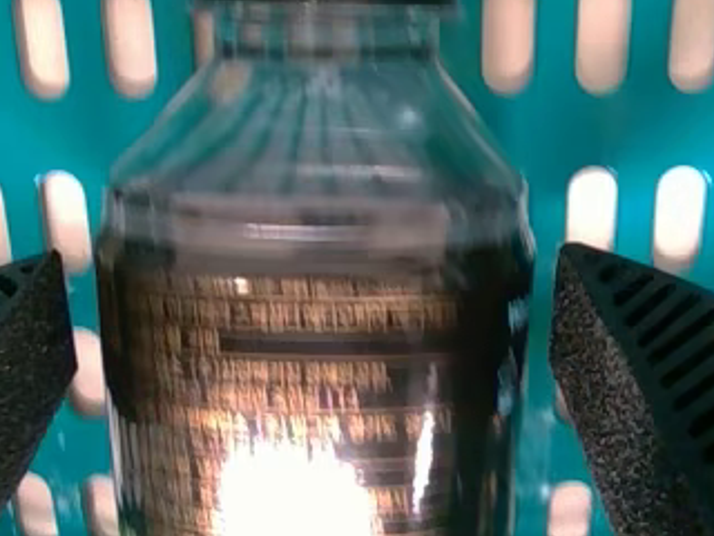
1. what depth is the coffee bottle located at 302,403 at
11.6 cm
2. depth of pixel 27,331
12.2 cm
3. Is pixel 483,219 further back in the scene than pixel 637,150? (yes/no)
no
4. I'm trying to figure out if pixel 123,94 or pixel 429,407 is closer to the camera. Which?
pixel 429,407
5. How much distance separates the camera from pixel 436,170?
11.7 cm
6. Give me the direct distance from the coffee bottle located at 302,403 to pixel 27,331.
4.0 cm
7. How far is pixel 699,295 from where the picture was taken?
11.2 cm
